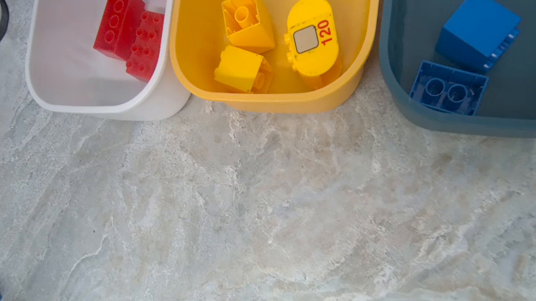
<question>I'm about to grab the blue brick @ x=478, y=33. How wide is it? Tell me briefly.</question>
<answer>4.3 centimetres</answer>
